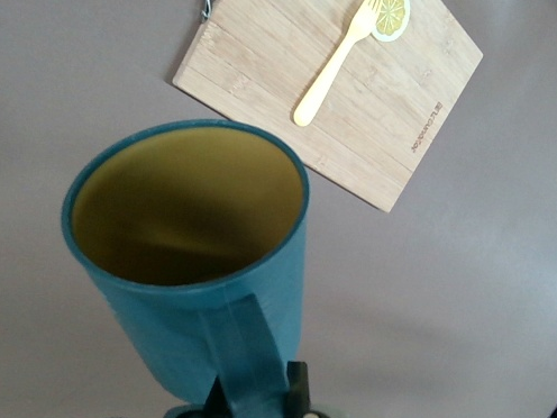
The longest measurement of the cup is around 0.102 meters.
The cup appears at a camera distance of 0.185 meters.
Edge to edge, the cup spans 0.067 meters.
